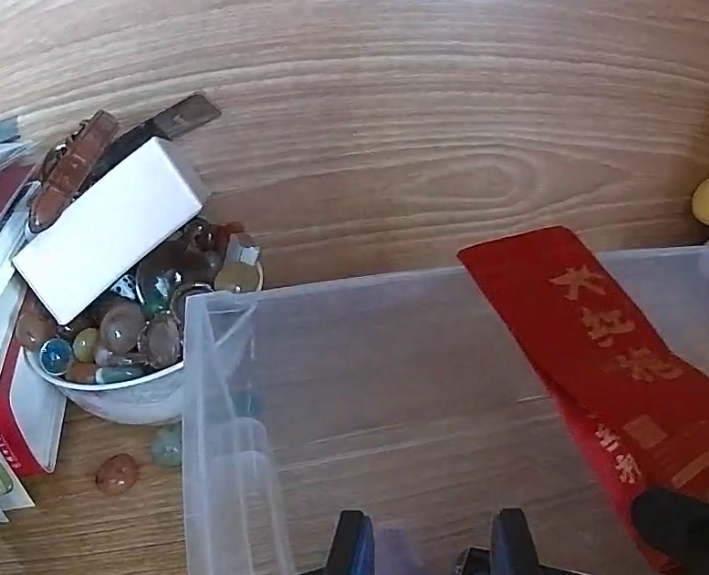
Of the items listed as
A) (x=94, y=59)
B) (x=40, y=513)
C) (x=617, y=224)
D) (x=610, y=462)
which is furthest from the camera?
(x=617, y=224)

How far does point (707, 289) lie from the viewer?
8.78 inches

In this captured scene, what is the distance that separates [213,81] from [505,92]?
0.14 meters

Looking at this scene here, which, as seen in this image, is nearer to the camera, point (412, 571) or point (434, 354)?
point (412, 571)

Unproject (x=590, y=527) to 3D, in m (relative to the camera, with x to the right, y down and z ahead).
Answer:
(0.087, 0.087, 0.180)

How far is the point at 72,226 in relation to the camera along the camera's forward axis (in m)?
0.19

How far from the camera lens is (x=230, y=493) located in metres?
0.14

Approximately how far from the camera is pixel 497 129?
28.4 centimetres

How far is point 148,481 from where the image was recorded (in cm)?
21.3

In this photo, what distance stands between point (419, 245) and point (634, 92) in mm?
157

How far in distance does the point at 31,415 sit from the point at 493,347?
0.19 m

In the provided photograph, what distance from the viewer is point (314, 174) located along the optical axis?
27.8 centimetres

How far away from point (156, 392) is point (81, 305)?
1.76 inches

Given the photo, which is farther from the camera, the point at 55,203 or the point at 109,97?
the point at 109,97

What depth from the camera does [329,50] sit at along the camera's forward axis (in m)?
0.25

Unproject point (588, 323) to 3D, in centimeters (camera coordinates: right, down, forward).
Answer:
(7.6, 1.0, 17.3)

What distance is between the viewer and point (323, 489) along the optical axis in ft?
0.67

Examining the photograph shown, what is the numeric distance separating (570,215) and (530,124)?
6.8cm

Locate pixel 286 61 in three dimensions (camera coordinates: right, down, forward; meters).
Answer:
(-0.034, -0.106, 0.246)

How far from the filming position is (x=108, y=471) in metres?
0.21

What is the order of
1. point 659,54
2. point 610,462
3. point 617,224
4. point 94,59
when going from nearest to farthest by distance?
point 610,462 → point 94,59 → point 659,54 → point 617,224

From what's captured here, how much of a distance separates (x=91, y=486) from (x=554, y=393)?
0.19 m
